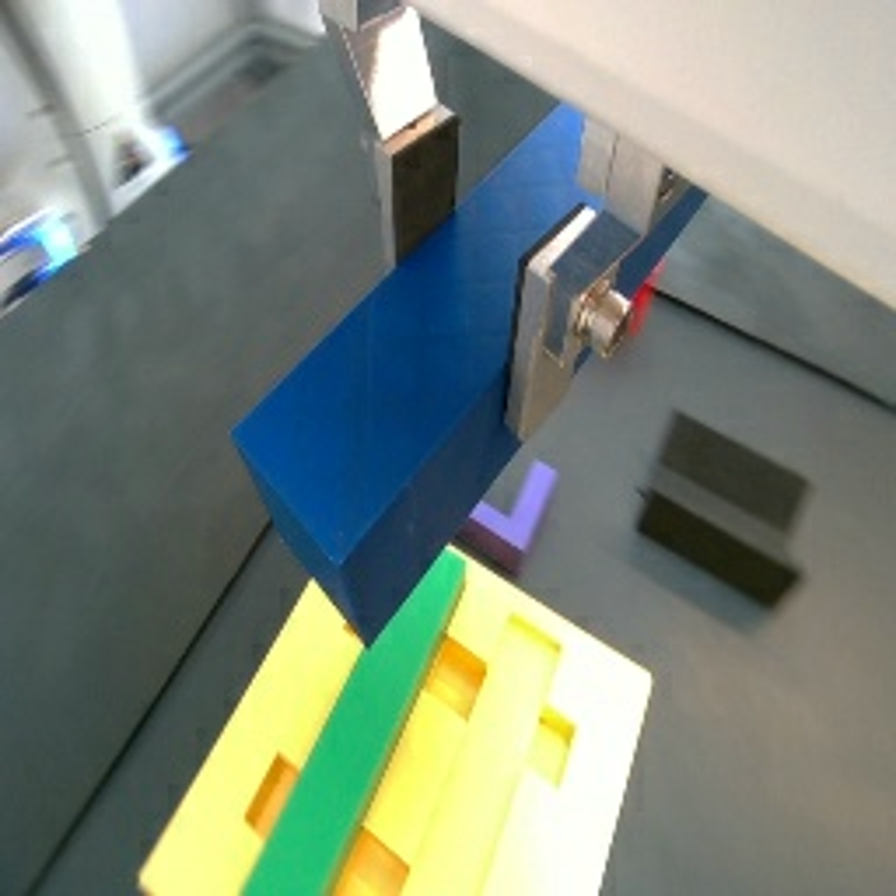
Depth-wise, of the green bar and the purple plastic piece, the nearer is the green bar.
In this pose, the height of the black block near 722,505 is 0.046 metres.
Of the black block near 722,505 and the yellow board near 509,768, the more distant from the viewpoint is the black block.
